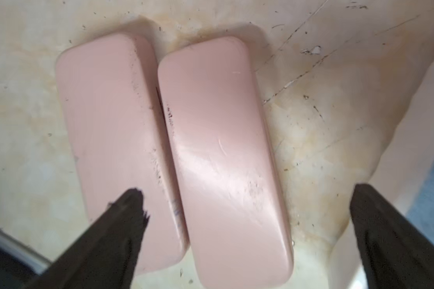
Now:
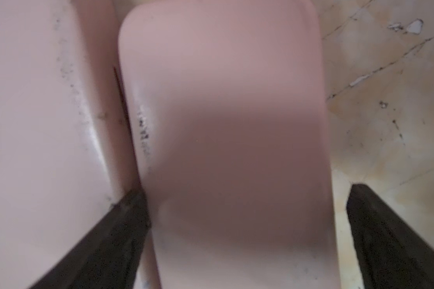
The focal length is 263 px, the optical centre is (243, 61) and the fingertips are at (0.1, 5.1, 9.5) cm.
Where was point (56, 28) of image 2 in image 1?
[131, 68]
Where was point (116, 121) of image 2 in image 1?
[157, 110]
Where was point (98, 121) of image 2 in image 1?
[149, 110]
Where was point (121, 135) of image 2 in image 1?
[160, 117]
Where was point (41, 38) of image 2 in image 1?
[125, 74]
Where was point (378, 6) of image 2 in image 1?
[293, 41]
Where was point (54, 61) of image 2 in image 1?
[130, 83]
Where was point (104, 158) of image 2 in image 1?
[152, 128]
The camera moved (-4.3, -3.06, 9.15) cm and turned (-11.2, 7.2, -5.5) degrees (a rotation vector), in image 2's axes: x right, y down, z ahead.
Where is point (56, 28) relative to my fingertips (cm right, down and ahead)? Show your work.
Match in image 1: (131, 68)
Lens distortion: small
Without the rotation = (131, 68) rotated by (11.2, -7.2, 5.5) degrees = (89, 1)
Disparity in x = 89 - 56 = 33 px
Pixels from centre = 89 - 243 = -154 px
Depth = (focal length * move right - pixels from centre * move ahead) / disparity = (263 * (-4.3) - (-154) * 9.15) / 33 = (-1130.9 - (-1409.1)) / 33 = 278.2 / 33 = 8.4 cm
Right of the camera = (x - centre x) * depth / focal length = (56 - 243) * 8.4 / 263 = -6.0 cm
Down from the camera = (y - centre y) * depth / focal length = (28 - 61) * 8.4 / 263 = -1.1 cm
Offset = (right, down, depth) - fingertips = (-6.0, -1.1, 8.4) - (0.1, 5.1, 9.5) = (-6.1, -6.2, -1.1) cm
Is that point where the fingertips would close? no
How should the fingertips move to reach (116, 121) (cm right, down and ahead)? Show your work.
Match in image 1: (157, 110)
Lens distortion: small
Without the rotation = (157, 110) rotated by (11.2, -7.2, 5.5) degrees = (118, 49)
Disparity in y = 49 - 121 = -72 px
Pixels from centre = 49 - 61 = -12 px
Depth = (focal length * move down - pixels from centre * move ahead) / disparity = (263 * (-3.06) - (-12) * 9.15) / (-72) = (-804.78 - (-109.8)) / (-72) = -694.98 / (-72) = 9.7 cm
Right of the camera ~ -4.7 cm
Down from the camera ~ 2.0 cm
Offset = (right, down, depth) - fingertips = (-4.7, 2.0, 9.7) - (0.1, 5.1, 9.5) = (-4.8, -3.1, 0.2) cm
Is that point where the fingertips would close? no
